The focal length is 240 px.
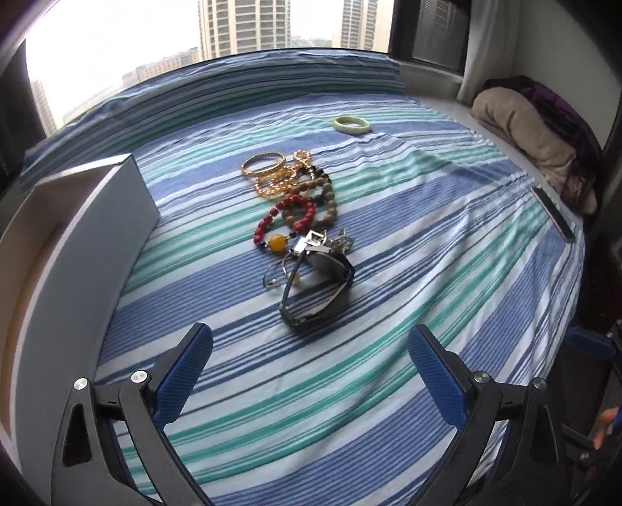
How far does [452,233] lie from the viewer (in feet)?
0.878

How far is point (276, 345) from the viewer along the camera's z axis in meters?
0.188

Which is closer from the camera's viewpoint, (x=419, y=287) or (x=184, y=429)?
(x=184, y=429)

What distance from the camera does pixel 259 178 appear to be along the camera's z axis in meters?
0.309

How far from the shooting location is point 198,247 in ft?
0.804

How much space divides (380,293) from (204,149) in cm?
37.4

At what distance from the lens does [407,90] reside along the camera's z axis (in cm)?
67.3

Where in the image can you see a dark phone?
(554, 214)

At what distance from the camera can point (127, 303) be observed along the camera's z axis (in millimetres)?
200

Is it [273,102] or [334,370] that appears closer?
[334,370]

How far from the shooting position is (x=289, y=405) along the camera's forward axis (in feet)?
0.523

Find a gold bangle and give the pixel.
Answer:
(263, 162)

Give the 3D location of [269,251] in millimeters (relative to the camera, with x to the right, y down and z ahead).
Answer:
(-40, -6, 244)

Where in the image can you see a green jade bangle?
(351, 123)

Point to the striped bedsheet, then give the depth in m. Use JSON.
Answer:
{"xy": [389, 241], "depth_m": 0.254}

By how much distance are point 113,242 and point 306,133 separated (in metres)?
0.358

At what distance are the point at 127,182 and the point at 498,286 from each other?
441 mm

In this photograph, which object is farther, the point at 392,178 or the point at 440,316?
the point at 392,178

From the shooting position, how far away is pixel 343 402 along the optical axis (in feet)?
0.524

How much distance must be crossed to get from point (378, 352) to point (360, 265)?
88 mm

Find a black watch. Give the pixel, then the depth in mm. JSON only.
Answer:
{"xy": [317, 288], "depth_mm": 220}

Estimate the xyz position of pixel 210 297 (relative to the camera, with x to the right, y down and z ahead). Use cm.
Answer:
(-9.2, 3.8, 21.1)

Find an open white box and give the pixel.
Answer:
[78, 234]
